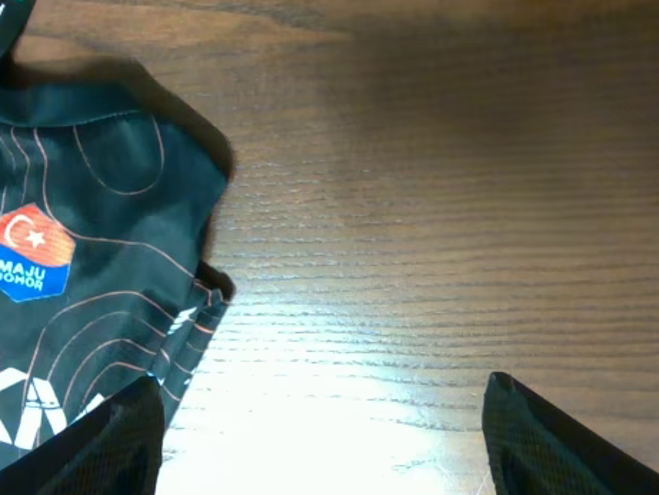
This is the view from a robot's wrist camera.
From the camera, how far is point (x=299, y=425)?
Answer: 0.205 metres.
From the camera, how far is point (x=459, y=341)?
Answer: 0.197 metres.
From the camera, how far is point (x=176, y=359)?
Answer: 0.203 metres.
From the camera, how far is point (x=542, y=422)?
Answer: 0.072 metres.
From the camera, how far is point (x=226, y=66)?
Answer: 0.191 metres.
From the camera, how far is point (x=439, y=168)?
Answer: 0.190 metres.
